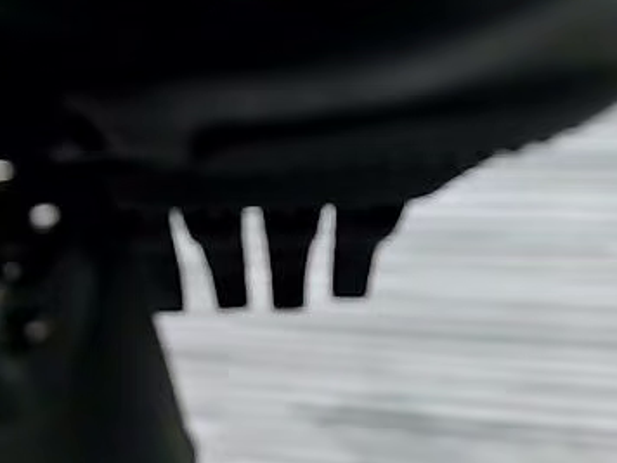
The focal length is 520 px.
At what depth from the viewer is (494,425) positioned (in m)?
0.518

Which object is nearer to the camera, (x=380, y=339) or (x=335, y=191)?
(x=335, y=191)

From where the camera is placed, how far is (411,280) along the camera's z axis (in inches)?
24.18

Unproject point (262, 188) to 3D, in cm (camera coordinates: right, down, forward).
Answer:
(-0.6, -0.5, 6.9)

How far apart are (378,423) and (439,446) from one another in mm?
65

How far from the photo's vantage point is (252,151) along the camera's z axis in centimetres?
6.1

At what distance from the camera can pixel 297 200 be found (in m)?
0.072

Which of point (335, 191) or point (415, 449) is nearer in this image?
point (335, 191)

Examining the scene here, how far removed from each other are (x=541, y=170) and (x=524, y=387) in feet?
0.908

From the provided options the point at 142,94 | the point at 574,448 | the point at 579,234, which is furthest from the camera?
the point at 579,234

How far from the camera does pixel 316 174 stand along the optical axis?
67 millimetres

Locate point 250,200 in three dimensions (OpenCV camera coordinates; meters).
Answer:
(-0.008, -0.004, 0.071)

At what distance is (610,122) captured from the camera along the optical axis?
2.277ft

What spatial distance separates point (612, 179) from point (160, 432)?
701 mm

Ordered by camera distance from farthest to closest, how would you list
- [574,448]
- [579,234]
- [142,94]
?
1. [579,234]
2. [574,448]
3. [142,94]

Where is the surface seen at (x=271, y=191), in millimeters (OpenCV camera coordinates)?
(-5, -5, 70)

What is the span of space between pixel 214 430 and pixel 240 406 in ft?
0.128

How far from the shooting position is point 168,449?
0.071 metres

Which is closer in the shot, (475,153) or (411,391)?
(475,153)

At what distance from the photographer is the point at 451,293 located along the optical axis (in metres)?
0.599

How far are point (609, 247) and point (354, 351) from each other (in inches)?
12.21

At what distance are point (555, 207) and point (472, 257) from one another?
11.8cm

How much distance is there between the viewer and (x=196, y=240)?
4.64 inches
